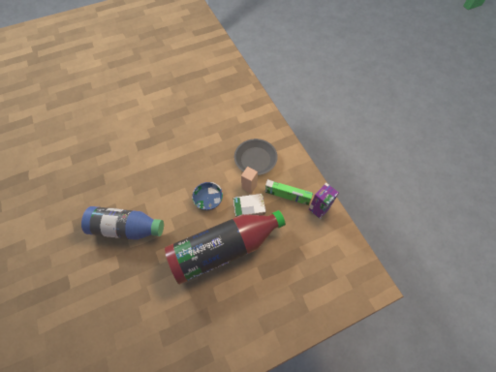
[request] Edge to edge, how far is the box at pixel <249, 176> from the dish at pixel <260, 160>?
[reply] Approx. 0.006 m.
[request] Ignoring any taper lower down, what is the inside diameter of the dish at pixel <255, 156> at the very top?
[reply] Approx. 0.084 m.
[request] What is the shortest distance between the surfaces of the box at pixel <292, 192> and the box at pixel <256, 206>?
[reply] Approx. 0.010 m.
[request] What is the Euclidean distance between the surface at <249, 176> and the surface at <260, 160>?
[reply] Approx. 0.090 m.
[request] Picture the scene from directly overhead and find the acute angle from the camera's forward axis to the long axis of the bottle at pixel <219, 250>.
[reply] Approx. 67°.
